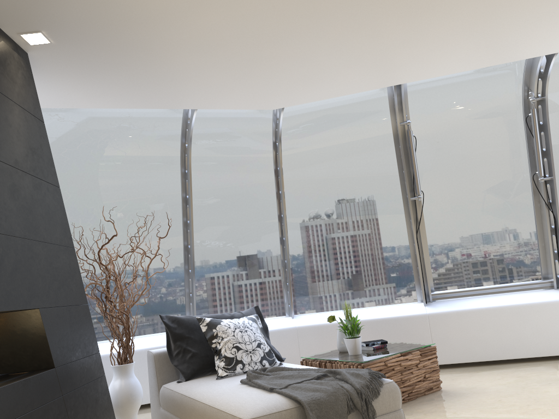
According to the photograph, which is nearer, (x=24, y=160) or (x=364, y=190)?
(x=24, y=160)

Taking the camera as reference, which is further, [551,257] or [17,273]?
[551,257]

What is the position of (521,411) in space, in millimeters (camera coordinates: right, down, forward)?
(1804, 1503, 3608)

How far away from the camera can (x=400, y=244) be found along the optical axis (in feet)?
19.7

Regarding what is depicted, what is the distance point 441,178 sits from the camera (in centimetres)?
580

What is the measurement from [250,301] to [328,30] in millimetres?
3754

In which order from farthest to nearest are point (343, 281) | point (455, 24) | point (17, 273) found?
point (343, 281) > point (455, 24) > point (17, 273)

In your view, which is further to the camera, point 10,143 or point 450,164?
point 450,164

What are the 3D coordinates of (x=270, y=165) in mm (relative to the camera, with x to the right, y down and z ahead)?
(-114, -555, 6119)

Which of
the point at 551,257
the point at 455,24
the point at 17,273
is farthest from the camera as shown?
the point at 551,257

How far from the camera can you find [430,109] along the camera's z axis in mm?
5639

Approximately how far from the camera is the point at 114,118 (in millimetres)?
5229

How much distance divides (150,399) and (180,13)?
10.7 ft

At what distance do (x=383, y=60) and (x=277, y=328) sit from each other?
3.31m

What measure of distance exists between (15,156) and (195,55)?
1456mm

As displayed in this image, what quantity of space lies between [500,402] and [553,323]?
1815 mm

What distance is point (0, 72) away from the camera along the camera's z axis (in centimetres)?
296

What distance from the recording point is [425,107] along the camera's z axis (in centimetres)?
563

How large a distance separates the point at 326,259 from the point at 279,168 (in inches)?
52.0

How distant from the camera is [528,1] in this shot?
135 inches

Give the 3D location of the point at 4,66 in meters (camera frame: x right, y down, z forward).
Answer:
(-1.71, -0.89, 3.01)

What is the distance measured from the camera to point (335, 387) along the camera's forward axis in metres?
2.98

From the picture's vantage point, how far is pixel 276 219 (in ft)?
20.4
